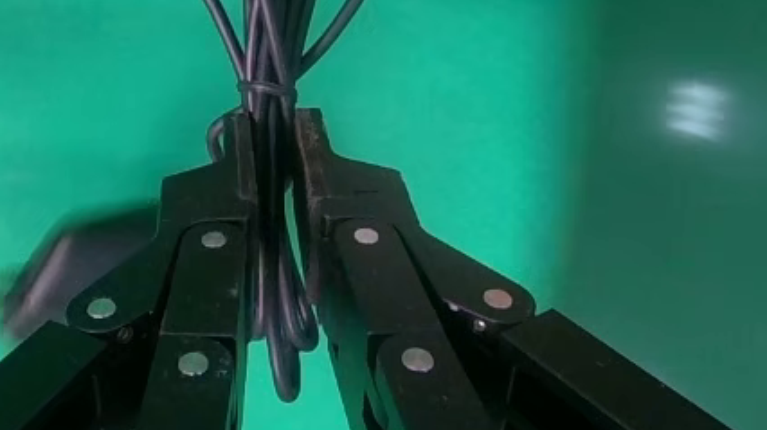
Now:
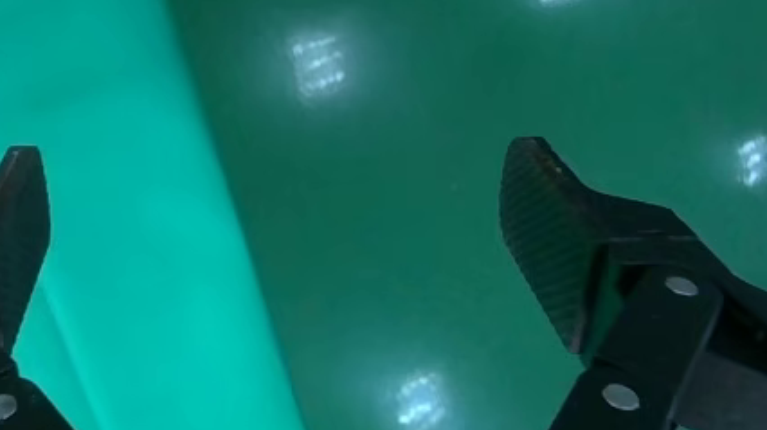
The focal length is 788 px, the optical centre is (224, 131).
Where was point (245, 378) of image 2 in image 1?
hidden
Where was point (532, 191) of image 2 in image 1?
on the gripper
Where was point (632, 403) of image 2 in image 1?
on the gripper
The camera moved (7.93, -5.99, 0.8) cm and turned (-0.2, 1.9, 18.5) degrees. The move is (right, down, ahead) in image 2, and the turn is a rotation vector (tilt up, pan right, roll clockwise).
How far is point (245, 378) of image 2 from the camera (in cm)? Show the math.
Match in image 1: hidden, so can't triangulate
Depth by eye ~ 40.9 cm
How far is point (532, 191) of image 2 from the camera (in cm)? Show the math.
Match in image 1: it moves with the camera, so can't triangulate
Depth by eye ~ 14.2 cm
